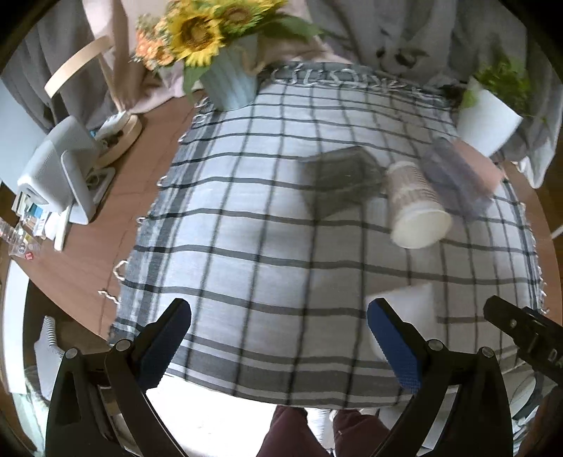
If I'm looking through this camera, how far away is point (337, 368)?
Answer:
Estimated at 7 inches.
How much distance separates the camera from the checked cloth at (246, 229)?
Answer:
Roughly 10 inches.
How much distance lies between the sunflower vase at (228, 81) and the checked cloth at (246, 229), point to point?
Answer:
It's about 12 inches.
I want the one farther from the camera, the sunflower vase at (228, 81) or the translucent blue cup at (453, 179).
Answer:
The sunflower vase, by depth.
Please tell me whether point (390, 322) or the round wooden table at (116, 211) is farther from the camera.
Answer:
The round wooden table at (116, 211) is deeper.
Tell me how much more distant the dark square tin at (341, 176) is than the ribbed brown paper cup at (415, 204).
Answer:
Estimated 4 inches.
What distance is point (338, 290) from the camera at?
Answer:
Looks like 9 inches.
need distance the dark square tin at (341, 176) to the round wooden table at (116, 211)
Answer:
Looks like 15 inches.
